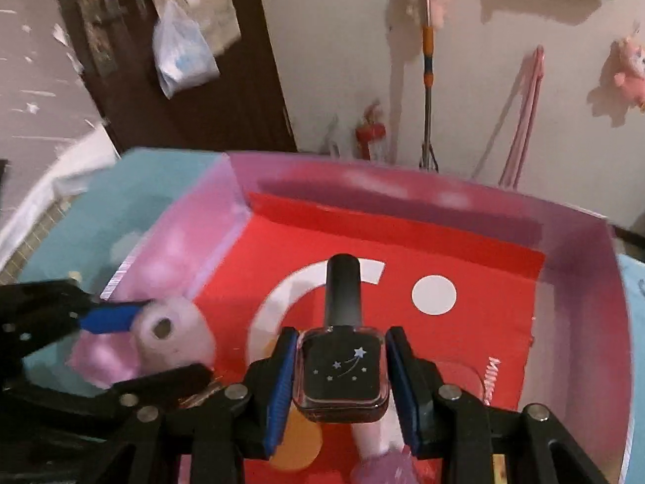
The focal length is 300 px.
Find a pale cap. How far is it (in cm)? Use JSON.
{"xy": [379, 435], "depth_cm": 14.9}
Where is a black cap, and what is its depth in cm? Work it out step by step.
Location: (345, 293)
Edges: (326, 290), (360, 290)
Size in pixels = 360 - 326 = 34 px
Real size ≈ 1.4 cm
Distance = focal length * real size / size in pixels = 300 * 1.4 / 34 = 12.4 cm
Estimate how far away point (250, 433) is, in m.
0.067
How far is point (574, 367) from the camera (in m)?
0.151
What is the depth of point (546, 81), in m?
0.735
